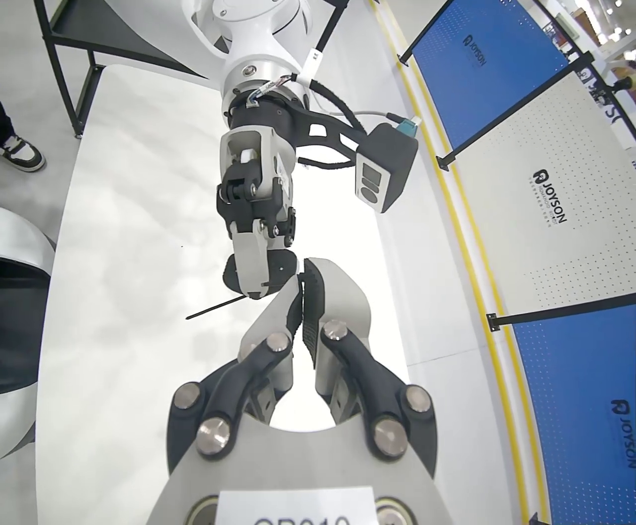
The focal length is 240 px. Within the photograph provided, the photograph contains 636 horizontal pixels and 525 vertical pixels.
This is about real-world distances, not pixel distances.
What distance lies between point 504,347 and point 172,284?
7.053 feet

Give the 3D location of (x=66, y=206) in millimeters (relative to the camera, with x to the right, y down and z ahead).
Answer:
(-326, -73, 316)

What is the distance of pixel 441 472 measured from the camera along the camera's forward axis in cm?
117.9

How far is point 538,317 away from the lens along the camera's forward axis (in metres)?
1.49

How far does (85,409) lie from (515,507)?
238.6 centimetres

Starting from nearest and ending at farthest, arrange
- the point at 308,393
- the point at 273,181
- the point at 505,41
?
the point at 273,181, the point at 308,393, the point at 505,41

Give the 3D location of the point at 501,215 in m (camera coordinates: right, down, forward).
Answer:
(1.383, -0.315, 1.631)

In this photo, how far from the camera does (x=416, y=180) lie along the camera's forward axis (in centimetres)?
179.4

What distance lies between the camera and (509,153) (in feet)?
5.03

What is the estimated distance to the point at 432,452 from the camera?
5.9 centimetres

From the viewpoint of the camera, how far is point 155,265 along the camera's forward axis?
34.9 centimetres

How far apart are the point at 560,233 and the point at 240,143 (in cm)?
197.0

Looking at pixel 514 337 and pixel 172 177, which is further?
pixel 514 337

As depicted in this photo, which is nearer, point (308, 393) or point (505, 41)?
point (308, 393)

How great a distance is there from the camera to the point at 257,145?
0.17 meters

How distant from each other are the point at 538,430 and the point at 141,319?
7.753 feet

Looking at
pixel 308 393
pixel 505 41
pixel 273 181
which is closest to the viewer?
pixel 273 181

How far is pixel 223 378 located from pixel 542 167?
205.0 centimetres

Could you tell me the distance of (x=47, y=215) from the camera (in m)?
0.76

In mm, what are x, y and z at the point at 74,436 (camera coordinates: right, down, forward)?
(-261, 199, 254)

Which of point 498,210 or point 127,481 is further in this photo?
point 498,210

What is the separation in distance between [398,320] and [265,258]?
1.32 m

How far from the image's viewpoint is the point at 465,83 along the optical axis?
5.813 ft
